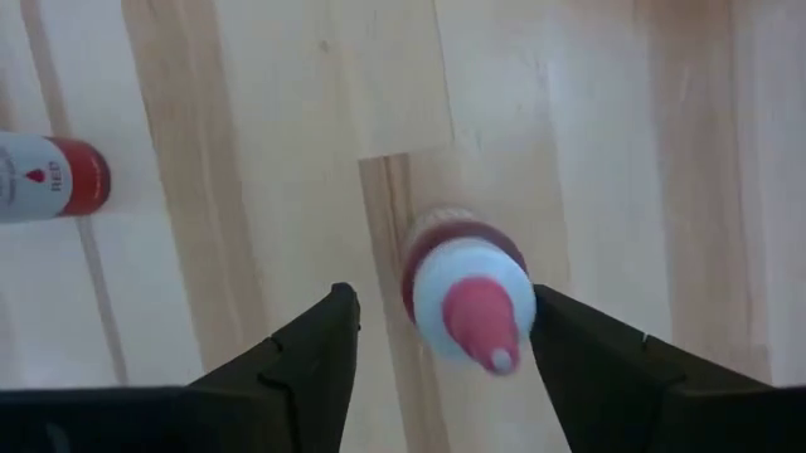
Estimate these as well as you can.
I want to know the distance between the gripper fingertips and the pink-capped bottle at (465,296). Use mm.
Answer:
26
